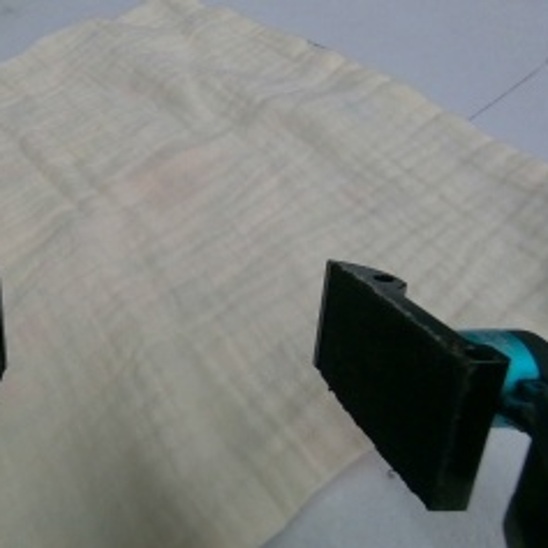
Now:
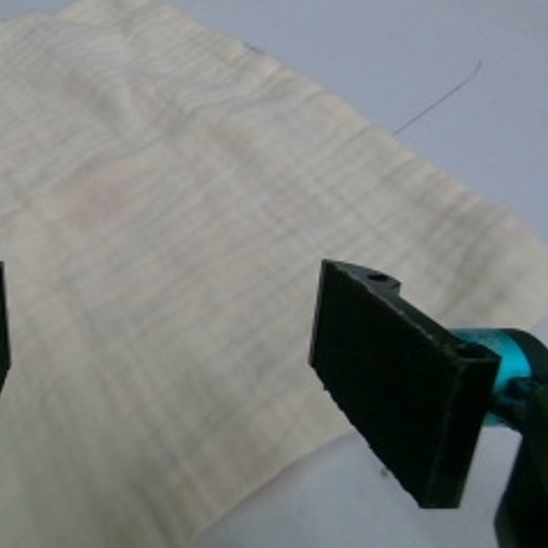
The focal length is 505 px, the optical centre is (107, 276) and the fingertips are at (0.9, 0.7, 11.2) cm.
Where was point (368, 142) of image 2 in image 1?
[444, 127]
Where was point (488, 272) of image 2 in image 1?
out of view
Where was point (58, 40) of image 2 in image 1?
[121, 41]
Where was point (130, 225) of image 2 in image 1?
[208, 207]
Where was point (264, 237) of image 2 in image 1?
[346, 216]
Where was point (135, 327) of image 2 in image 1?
[221, 302]
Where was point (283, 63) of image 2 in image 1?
[348, 57]
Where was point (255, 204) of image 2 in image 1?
[333, 186]
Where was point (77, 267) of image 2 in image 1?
[158, 246]
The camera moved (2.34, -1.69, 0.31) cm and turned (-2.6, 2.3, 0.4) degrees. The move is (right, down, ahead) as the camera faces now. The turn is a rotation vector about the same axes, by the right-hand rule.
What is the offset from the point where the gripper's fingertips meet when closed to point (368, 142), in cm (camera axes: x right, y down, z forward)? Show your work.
In image 1: (444, 127)
Lens distortion: small
Without the rotation = (444, 127) rotated by (2.6, -2.3, -0.4) degrees = (419, 104)
Parallax in x = 419 - 368 = 51 px
Pixels from centre = 419 - 107 = 312 px
Depth = (focal length * move right - pixels from centre * move ahead) / parallax = (505 * 2.34 - 312 * 0.31) / 51 = (1181.7 - 96.72) / 51 = 1084.98 / 51 = 21.3 cm
Right of the camera ≈ 11.2 cm
Down from the camera ≈ -5.7 cm
Offset = (right, down, depth) - fingertips = (11.2, -5.7, 21.3) - (0.9, 0.7, 11.2) = (10.3, -6.4, 10.1) cm
Between the fingers? no
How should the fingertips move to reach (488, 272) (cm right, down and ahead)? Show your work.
In image 1: out of view, so can't triangulate
Depth ≈ 16.3 cm
Right of the camera = (x - centre x) * depth / focal length = (488 - 107) * 16.3 / 505 = 12.3 cm
Down from the camera = (y - centre y) * depth / focal length = (272 - 276) * 16.3 / 505 = -0.1 cm
Offset = (right, down, depth) - fingertips = (12.3, -0.1, 16.3) - (0.9, 0.7, 11.2) = (11.4, -0.8, 5.1) cm
Between the fingers? no
